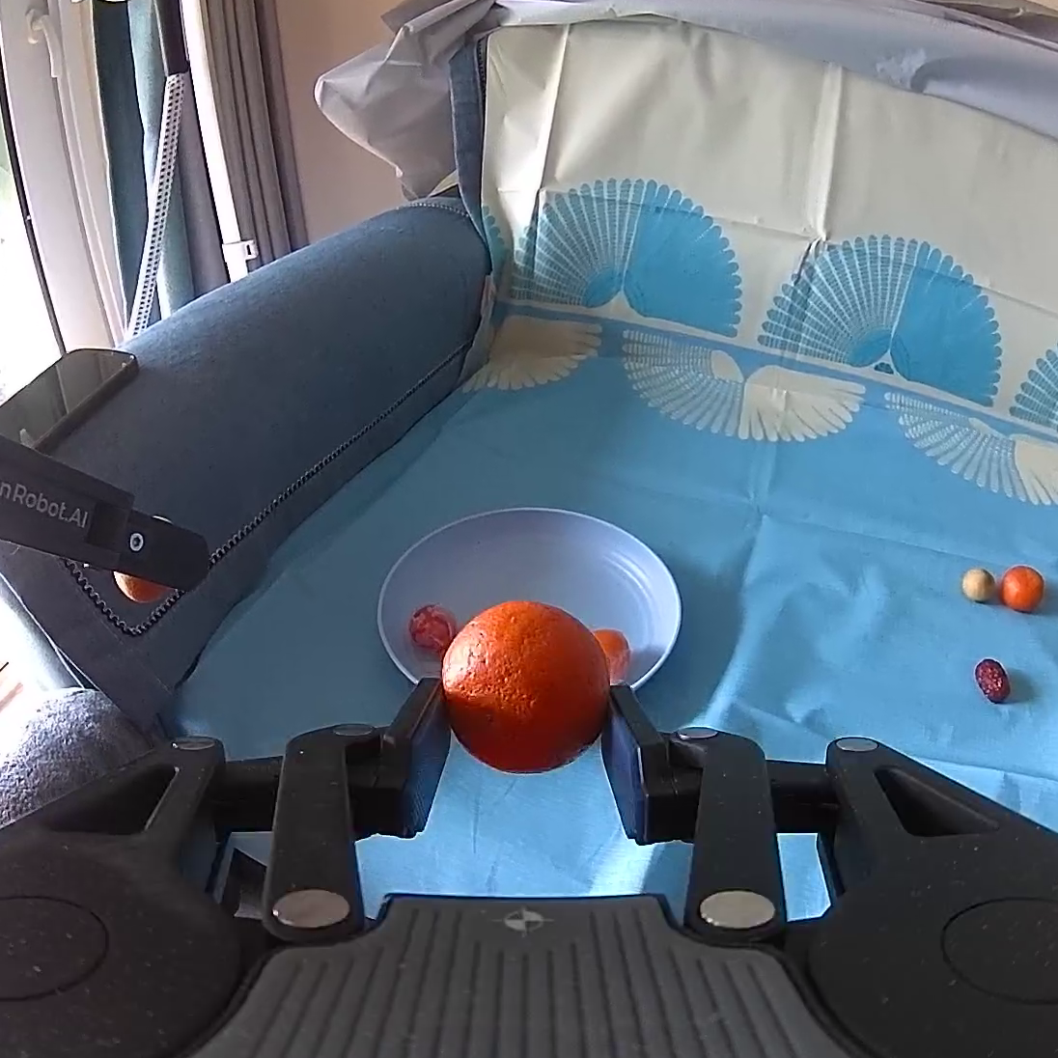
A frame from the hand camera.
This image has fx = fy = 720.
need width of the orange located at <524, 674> Approx. 1.2in
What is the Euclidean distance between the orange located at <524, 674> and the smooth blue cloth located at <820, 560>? Approx. 17.8in
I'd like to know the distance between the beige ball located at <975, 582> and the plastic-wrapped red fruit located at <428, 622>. Approx. 15.7in
